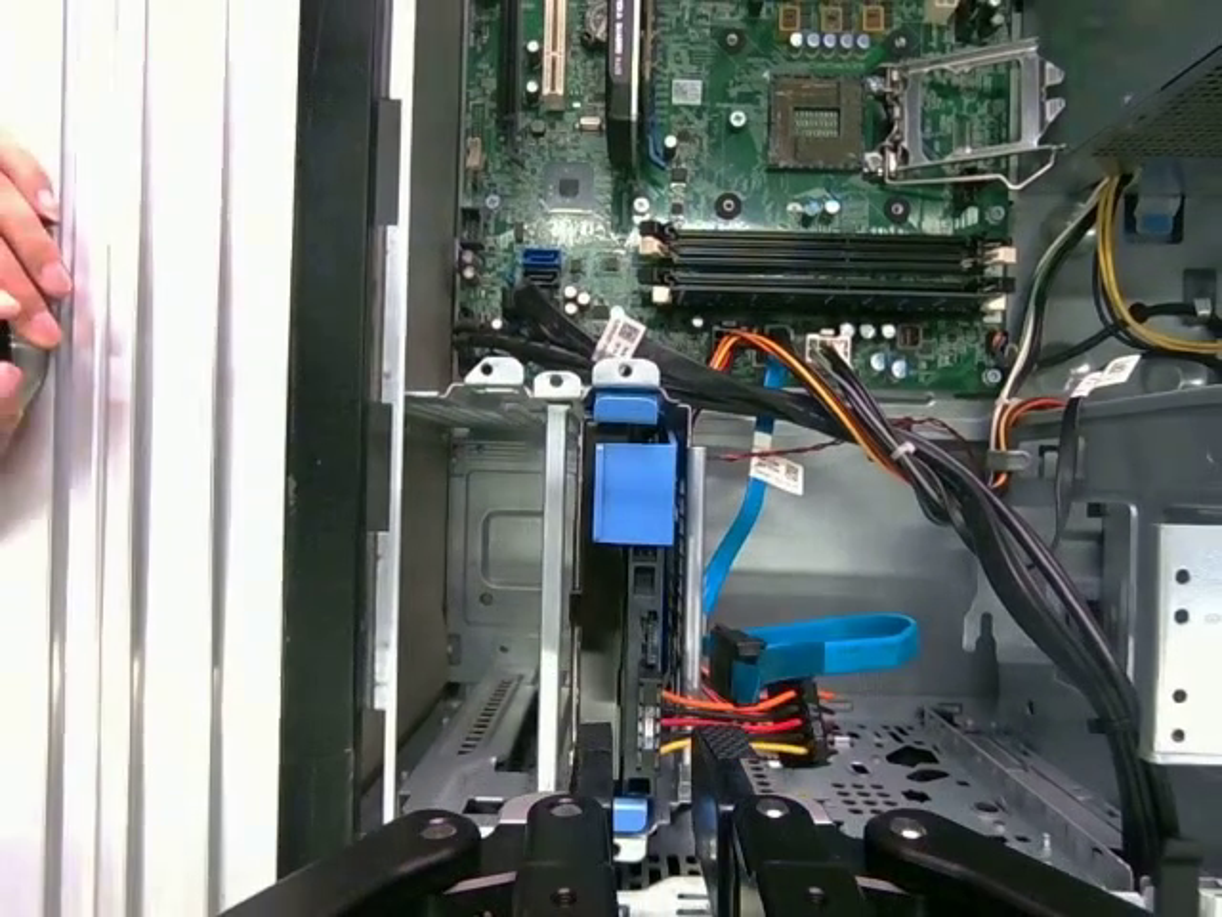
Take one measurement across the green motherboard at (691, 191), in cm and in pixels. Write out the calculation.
Actual size ≈ 24.6 cm
Endpoints: (463, 187), (1009, 198)
Apparent size = √((1009 - 463)² + (198 - 187)²) = 546 px
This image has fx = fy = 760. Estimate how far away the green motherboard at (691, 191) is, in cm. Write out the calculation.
Depth = focal length · actual size / apparent size = 760 · 24.6 / 546 = 34.2 cm
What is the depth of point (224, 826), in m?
0.365
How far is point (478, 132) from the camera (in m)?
0.342
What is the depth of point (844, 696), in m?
0.359
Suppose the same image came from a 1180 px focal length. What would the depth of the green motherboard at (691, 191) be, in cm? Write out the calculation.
Depth = focal length · actual size / apparent size = 1180 · 24.6 / 546 = 53.2 cm
